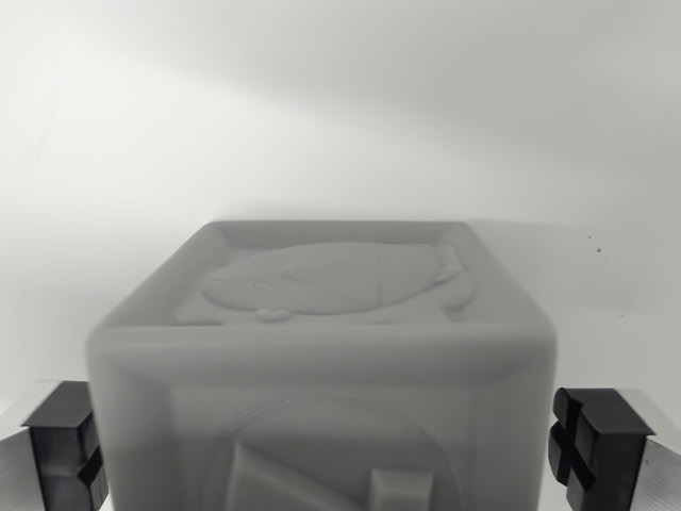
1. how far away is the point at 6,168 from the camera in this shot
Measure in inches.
4.4 in
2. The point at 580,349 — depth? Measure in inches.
4.8 in
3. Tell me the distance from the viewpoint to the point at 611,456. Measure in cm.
8.8 cm
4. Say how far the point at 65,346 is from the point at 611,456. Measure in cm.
11.2 cm
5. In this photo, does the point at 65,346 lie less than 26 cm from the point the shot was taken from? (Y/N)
Y
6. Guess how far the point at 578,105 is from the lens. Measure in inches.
4.2 in
